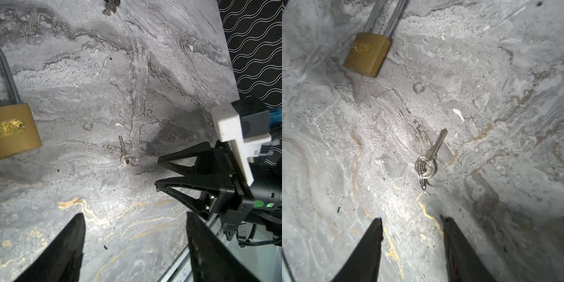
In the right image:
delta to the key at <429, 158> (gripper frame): 1.7 cm to the right; 0.9 cm up; 5.4 cm forward
